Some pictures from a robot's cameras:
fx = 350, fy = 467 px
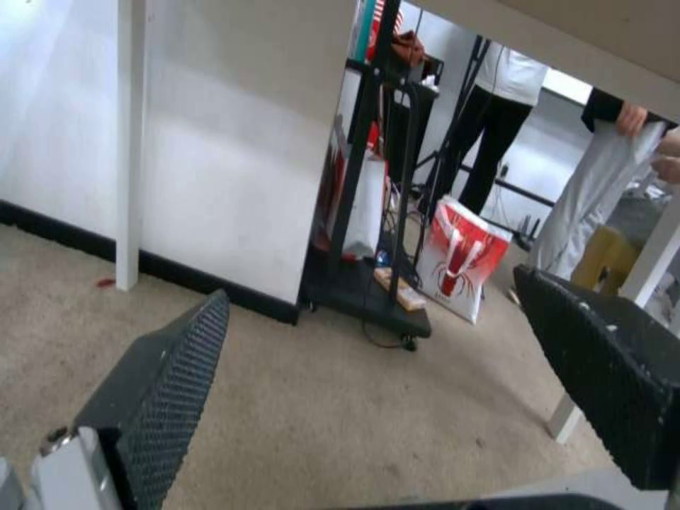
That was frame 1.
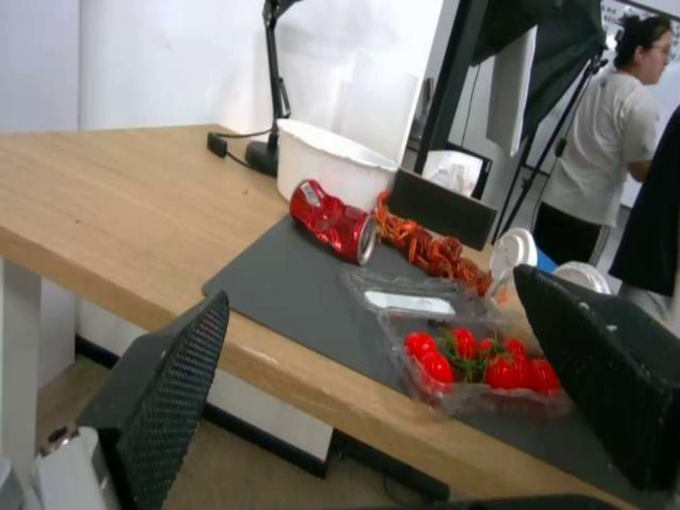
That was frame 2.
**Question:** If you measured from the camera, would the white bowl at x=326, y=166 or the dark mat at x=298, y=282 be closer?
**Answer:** the dark mat

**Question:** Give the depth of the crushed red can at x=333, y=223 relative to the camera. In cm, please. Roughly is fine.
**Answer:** ~46 cm

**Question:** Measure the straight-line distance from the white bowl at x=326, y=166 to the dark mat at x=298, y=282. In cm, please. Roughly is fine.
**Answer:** ~20 cm

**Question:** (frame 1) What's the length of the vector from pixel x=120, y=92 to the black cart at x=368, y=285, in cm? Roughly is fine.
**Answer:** ~78 cm

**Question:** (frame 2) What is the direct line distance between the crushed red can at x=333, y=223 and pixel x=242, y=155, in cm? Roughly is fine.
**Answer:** ~37 cm

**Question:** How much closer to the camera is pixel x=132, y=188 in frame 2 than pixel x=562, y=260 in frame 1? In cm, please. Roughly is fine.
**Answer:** 122 cm

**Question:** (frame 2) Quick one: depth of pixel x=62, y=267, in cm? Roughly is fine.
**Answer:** ~28 cm

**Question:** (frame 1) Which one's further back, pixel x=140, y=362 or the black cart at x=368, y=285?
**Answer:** the black cart at x=368, y=285

